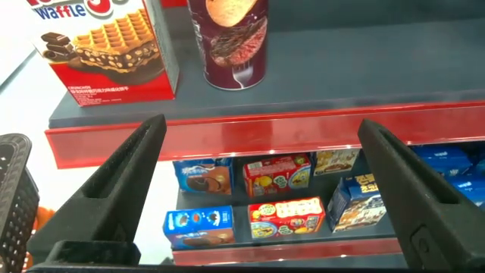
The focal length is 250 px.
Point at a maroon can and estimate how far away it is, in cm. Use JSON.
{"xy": [230, 42], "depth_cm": 19.4}
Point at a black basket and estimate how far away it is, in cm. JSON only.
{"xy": [11, 198], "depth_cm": 24.0}
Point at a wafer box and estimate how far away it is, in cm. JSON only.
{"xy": [106, 45], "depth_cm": 17.9}
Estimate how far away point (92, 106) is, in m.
0.22
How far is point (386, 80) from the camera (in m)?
0.24
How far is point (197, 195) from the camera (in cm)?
54.8
